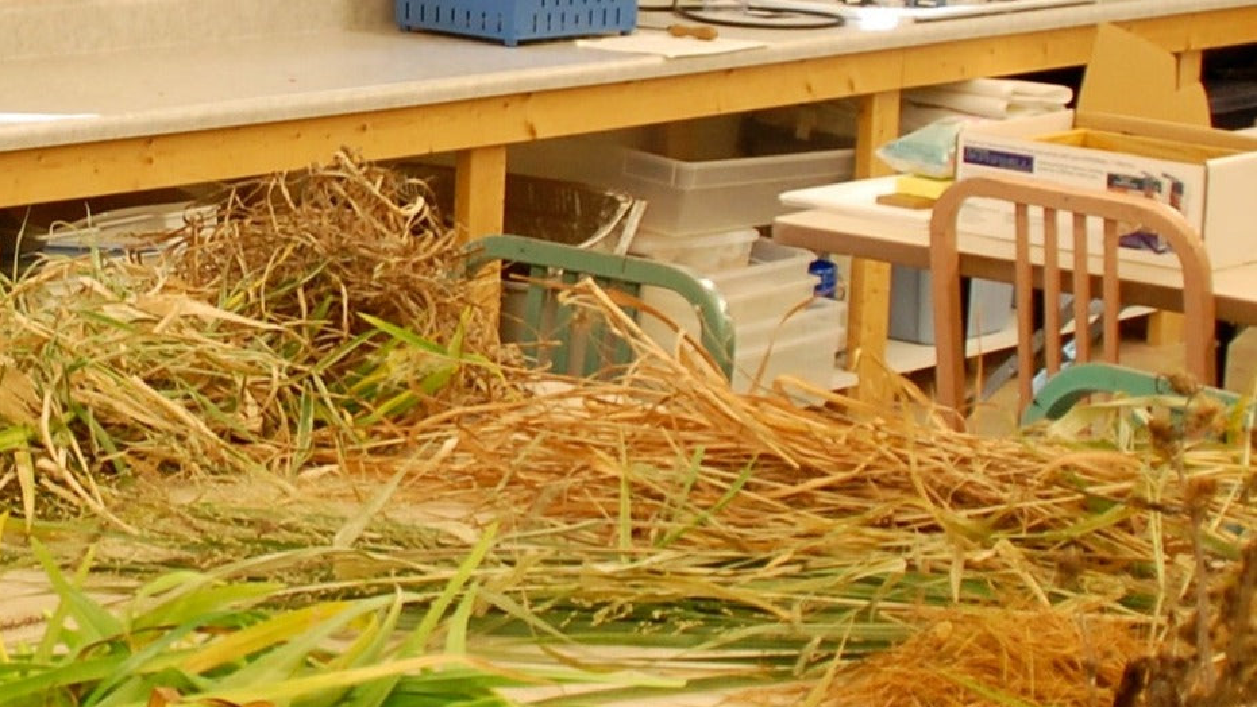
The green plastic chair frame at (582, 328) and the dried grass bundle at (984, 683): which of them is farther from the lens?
The green plastic chair frame lies farther out.

